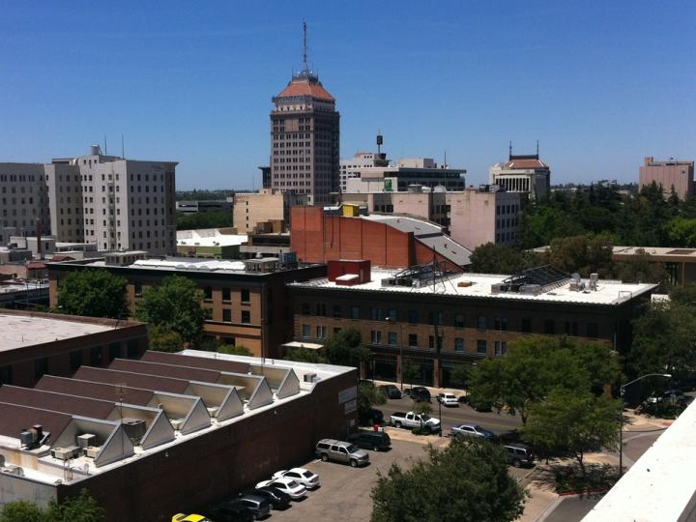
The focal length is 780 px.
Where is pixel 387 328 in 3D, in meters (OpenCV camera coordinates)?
(3.32, 5.72, 66.59)

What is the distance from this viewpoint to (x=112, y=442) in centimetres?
3406

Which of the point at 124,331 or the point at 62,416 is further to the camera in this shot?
the point at 124,331

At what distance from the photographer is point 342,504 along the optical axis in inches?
1539

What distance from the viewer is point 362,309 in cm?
6748

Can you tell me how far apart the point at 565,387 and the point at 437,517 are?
20.5 metres

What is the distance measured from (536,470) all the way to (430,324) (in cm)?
2145

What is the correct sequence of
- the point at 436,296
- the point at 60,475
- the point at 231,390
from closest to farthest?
the point at 60,475
the point at 231,390
the point at 436,296

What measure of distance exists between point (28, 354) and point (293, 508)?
64.3 ft

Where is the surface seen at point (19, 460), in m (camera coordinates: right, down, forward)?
(-14.33, 8.72, 33.84)

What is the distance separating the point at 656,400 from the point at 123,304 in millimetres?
46572

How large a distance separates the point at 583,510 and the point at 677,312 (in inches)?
1207

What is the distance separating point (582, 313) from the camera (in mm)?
58528

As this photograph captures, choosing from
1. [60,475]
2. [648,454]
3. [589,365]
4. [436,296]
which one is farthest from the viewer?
[436,296]

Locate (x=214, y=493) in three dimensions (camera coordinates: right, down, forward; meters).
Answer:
(-6.63, 11.52, 38.61)

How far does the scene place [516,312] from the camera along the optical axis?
61120mm

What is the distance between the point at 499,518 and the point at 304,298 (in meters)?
42.3

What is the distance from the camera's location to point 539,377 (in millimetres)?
46577

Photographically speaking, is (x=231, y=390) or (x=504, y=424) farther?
(x=504, y=424)

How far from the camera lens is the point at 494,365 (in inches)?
1919

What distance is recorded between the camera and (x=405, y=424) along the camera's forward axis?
52974 millimetres

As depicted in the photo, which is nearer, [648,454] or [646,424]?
[648,454]

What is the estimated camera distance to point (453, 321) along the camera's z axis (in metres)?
63.7
